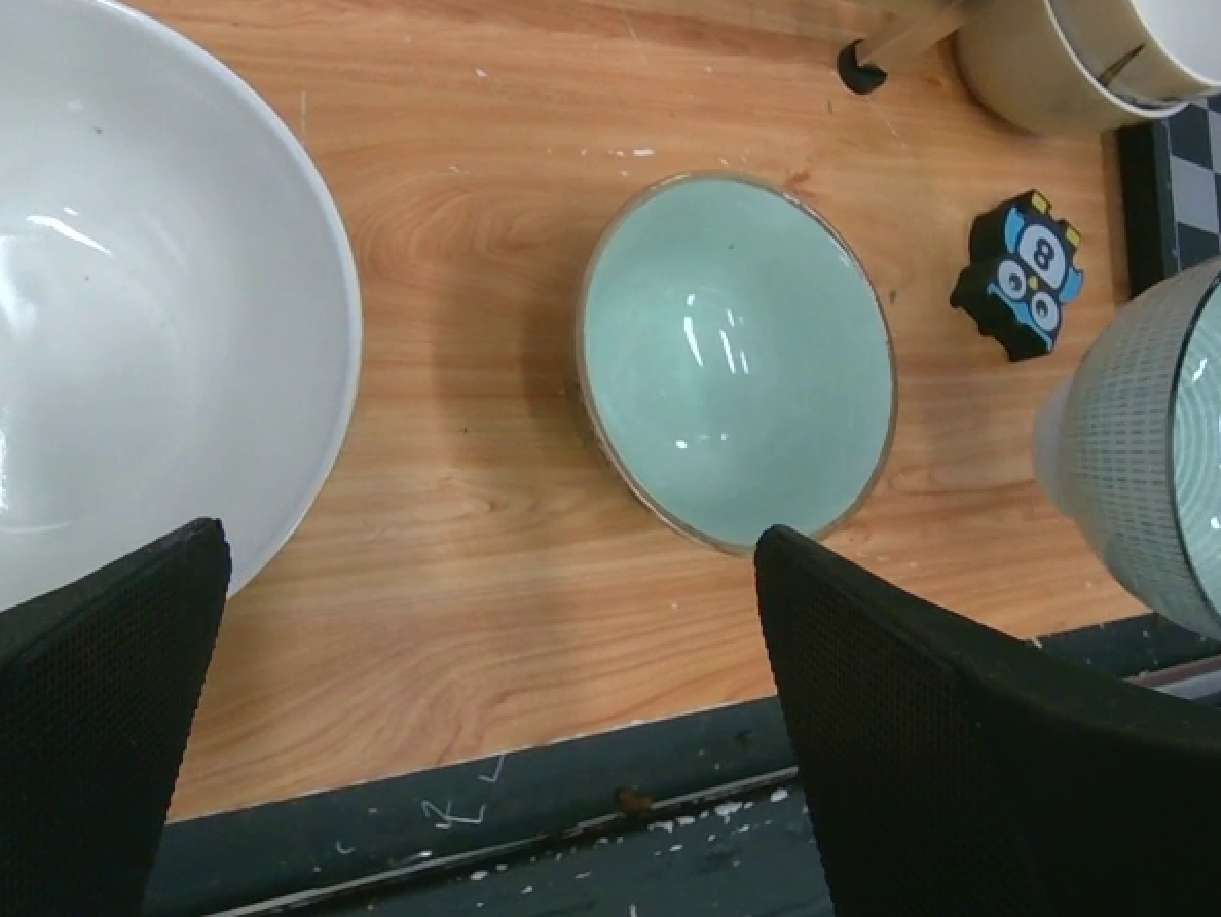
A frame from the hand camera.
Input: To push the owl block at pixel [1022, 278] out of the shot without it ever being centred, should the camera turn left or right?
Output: left
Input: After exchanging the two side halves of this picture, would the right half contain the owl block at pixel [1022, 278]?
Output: no
